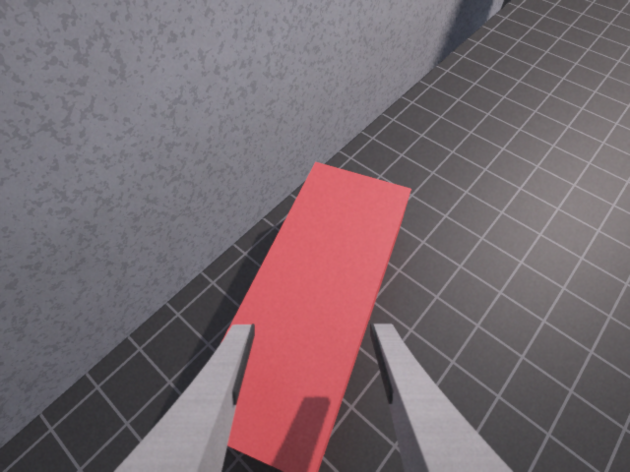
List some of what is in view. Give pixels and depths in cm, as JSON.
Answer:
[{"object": "block", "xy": [313, 314], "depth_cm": 17.8}]

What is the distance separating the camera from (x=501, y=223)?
247 millimetres

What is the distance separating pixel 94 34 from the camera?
0.985 feet

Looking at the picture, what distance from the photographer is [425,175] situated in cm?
26.9

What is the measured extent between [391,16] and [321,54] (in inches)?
6.39

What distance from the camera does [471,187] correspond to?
0.861ft

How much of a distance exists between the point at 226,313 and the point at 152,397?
54 mm

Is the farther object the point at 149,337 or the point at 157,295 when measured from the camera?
the point at 157,295

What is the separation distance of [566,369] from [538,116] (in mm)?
187

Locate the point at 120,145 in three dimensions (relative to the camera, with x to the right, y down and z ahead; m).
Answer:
(-0.180, -0.084, 0.371)

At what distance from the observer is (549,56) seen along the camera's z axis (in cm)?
33.5

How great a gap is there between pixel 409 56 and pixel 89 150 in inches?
23.19

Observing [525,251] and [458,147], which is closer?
[525,251]

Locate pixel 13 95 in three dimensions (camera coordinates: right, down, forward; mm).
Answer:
(-212, -99, 282)

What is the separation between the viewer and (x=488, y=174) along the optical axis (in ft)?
0.879

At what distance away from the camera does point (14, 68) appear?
0.897ft

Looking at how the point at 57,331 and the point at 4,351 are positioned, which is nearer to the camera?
the point at 4,351

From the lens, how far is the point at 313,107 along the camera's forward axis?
58.3 centimetres
